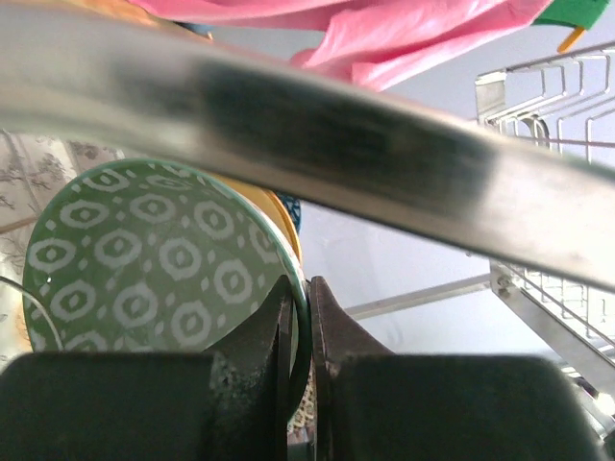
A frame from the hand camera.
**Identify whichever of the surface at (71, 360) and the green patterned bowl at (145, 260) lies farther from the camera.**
green patterned bowl at (145, 260)

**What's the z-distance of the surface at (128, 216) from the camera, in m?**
0.160

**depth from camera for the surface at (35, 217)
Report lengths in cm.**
21.1

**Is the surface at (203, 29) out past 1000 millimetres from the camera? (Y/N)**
N

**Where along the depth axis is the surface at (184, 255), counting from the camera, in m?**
0.170

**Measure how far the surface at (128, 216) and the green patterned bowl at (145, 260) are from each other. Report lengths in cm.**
2.2

